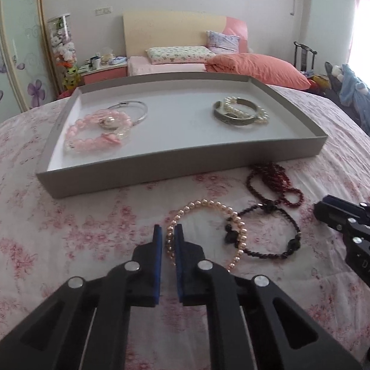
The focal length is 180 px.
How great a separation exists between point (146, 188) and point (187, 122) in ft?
0.36

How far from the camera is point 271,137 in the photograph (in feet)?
0.71

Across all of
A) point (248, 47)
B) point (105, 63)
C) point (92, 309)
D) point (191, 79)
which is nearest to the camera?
point (92, 309)

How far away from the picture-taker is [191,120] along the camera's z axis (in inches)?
8.82

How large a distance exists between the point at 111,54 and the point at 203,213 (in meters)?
2.08

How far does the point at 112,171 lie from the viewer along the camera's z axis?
0.430ft

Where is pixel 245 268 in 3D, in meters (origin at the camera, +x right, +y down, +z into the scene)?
(0.043, 0.058, 0.114)

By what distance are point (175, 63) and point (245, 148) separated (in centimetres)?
166.8

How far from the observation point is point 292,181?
0.17m

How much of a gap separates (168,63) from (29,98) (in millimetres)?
1276

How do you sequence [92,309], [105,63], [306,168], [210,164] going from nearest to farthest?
[92,309] → [210,164] → [306,168] → [105,63]

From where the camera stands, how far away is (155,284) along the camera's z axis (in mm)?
69

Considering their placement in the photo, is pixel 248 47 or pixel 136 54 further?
pixel 248 47

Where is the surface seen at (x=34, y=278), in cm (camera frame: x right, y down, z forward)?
(-11.2, 7.2, 9.0)

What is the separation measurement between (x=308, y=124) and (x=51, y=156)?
320mm

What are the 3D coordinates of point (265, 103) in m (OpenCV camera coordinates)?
(0.147, -0.144, 0.283)

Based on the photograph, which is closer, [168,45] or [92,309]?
[92,309]

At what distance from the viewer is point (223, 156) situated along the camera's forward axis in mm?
152

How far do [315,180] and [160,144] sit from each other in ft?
0.61

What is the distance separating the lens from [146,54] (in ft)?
5.23

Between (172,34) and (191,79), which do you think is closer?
(191,79)

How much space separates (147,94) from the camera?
268 mm

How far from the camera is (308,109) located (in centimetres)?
31.7
